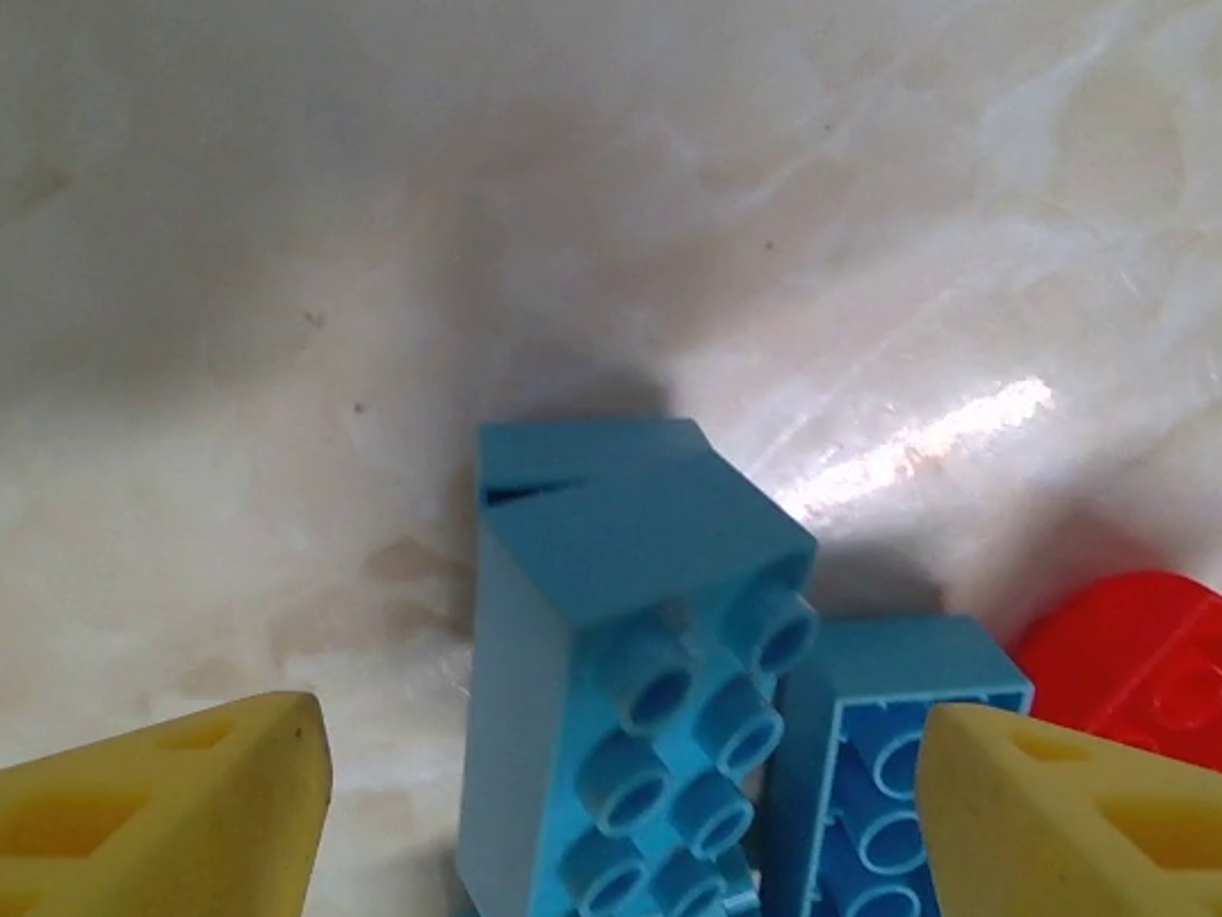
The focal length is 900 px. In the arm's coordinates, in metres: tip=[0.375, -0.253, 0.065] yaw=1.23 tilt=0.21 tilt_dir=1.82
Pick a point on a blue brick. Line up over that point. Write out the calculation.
Blue brick: pixel (546, 455)
Spot straight below the gripper: (626, 743)
Offset right in the picture ≈ -0.004 m
Offset up in the picture ≈ 0.020 m
Picture right, in the arm's axes = (cos(yaw), sin(yaw)) = (cos(1.23), sin(1.23)) = (0.334, 0.942)
Picture up, in the arm's axes = (-sin(yaw), cos(yaw)) = (-0.942, 0.334)
Move = offset right × picture right + offset up × picture up = -0.004 × (0.334, 0.942) + 0.020 × (-0.942, 0.334) = (-0.020, 0.003) m
Target = tip + move = (0.375, -0.253) + (-0.020, 0.003) = (0.355, -0.250) m
Distance to move = √((-0.020)² + 0.003²) = 0.02022 m
Lined up before moving (within 0.02 m)? 0.02022 ≥ 0.02, so no
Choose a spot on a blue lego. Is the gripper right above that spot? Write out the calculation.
Blue lego: pixel (646, 614)
Spot straight below the gripper: (626, 743)
Offset right in the picture ≈ 0.001 m
Offset up in the picture ≈ 0.017 m
Picture right, in the arm's axes = (cos(yaw), sin(yaw)) = (cos(1.23), sin(1.23)) = (0.334, 0.942)
Picture up, in the arm's axes = (-sin(yaw), cos(yaw)) = (-0.942, 0.334)
Move = offset right × picture right + offset up × picture up = 0.001 × (0.334, 0.942) + 0.017 × (-0.942, 0.334) = (-0.016, 0.007) m
Target = tip + move = (0.375, -0.253) + (-0.016, 0.007) = (0.359, -0.246) m
Distance to move = √((-0.016)² + 0.007²) = 0.017 m
Lined up (within 0.02 m)? 0.017 < 0.02, so yes
